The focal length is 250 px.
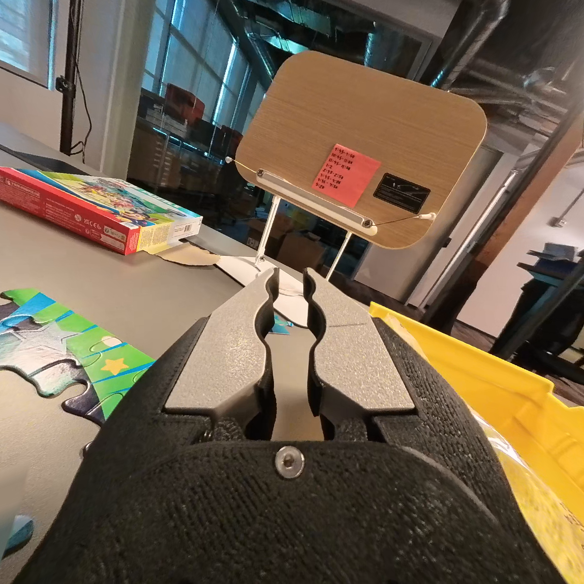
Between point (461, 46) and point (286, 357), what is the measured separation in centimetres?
332.2

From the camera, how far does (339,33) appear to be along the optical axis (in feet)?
10.209

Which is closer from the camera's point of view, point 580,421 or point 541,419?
point 580,421

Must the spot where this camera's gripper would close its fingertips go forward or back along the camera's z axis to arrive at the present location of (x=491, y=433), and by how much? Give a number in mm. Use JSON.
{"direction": "back", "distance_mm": 49}

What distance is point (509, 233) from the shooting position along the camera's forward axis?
91.33 inches

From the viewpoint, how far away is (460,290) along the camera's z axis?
2523 millimetres

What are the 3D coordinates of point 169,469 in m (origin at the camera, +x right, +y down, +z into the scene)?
(-0.025, 0.036, 0.049)

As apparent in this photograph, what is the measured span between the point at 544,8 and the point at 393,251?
2574mm

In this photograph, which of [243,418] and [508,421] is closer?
[243,418]

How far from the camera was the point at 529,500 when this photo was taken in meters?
0.086

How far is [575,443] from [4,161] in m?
0.874

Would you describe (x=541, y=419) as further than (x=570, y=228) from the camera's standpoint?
No

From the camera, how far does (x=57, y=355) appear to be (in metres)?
0.169

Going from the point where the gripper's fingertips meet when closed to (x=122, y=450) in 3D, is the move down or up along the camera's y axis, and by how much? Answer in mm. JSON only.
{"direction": "down", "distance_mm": 50}

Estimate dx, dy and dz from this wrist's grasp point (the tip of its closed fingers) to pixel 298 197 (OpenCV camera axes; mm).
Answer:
(11, -132, 225)

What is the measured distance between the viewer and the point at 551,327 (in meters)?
2.019

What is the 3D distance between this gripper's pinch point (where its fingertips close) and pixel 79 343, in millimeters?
170

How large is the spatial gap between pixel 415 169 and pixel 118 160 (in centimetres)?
378.9

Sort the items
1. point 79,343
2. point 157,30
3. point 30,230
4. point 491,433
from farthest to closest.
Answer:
point 157,30, point 30,230, point 79,343, point 491,433

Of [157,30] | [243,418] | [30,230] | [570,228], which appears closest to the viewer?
[243,418]

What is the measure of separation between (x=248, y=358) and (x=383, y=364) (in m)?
0.042

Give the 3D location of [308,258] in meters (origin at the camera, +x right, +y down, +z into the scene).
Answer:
(0.202, -0.402, 2.931)

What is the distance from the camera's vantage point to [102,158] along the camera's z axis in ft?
9.224

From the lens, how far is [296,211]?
13.847 feet

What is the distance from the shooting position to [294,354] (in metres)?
0.290

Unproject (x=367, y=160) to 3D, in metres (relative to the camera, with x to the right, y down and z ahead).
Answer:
(0.115, -0.200, 0.374)

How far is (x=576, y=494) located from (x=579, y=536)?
0.207m
